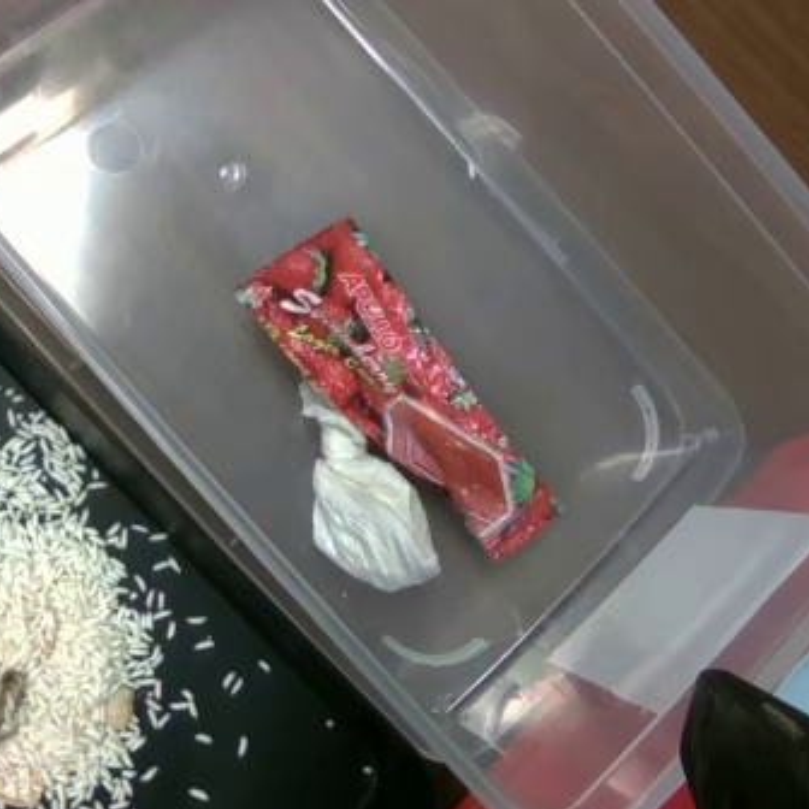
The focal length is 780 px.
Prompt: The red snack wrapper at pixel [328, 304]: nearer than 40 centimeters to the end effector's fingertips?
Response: Yes.

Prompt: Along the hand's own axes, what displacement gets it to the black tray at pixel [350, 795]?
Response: Right 1.4 centimeters, down 16.8 centimeters and forward 12.4 centimeters.

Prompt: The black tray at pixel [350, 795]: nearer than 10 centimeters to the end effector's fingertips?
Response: No.

